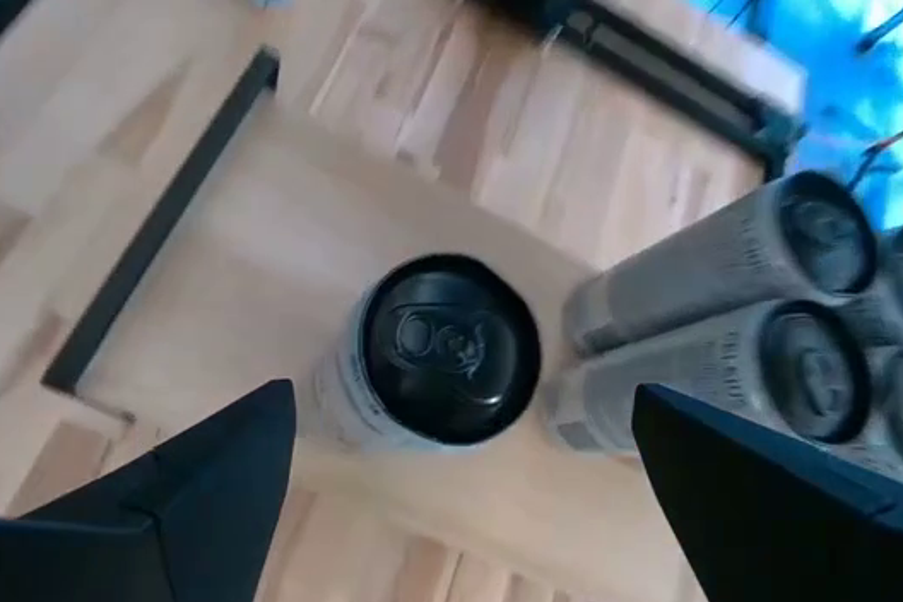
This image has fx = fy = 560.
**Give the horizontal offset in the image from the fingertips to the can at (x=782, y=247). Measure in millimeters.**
Right by 125 millimeters

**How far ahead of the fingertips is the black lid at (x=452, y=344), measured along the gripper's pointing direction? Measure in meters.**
0.045 meters

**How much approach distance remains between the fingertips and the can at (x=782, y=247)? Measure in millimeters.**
110 millimeters

